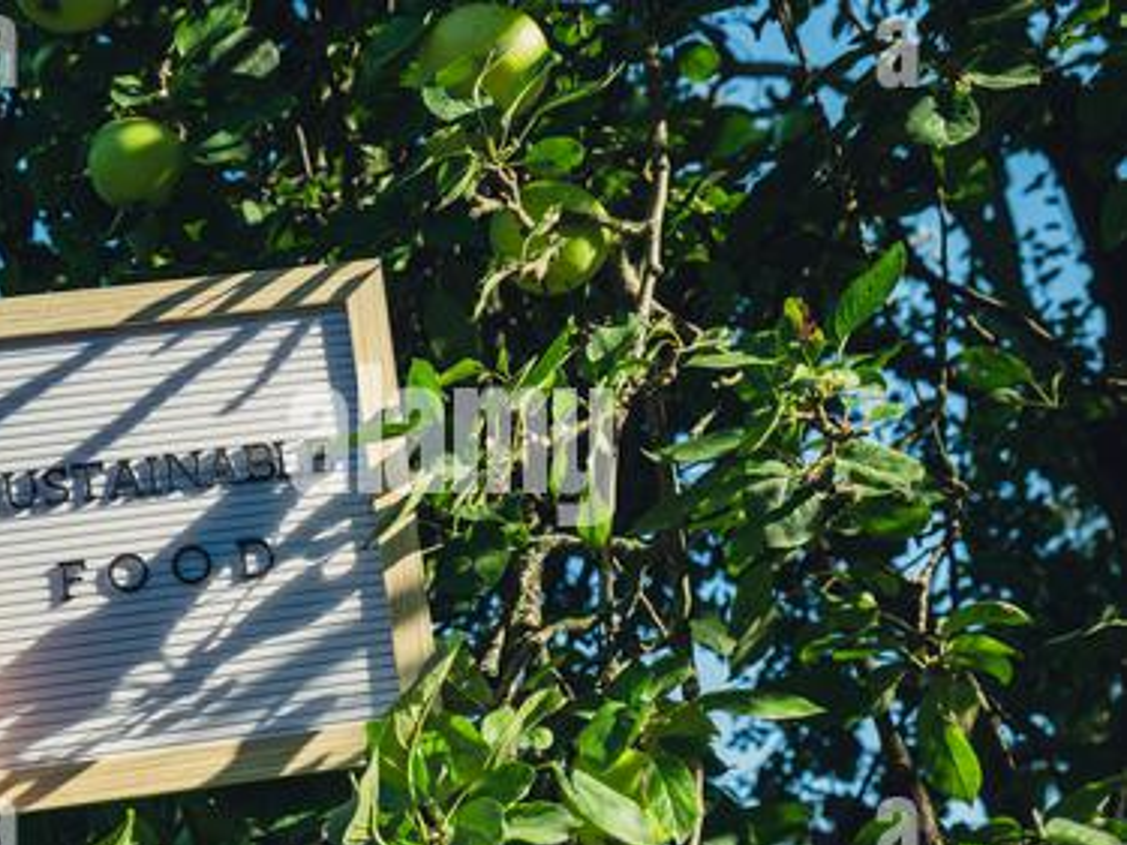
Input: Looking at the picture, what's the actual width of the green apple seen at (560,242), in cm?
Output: My estimate is 6.8 centimeters.
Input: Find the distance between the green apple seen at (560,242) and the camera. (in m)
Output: That's 1.419 meters.
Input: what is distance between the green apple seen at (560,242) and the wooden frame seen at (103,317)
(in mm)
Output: Roughly 265 millimeters.
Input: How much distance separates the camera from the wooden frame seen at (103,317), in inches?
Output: 51.4 inches.
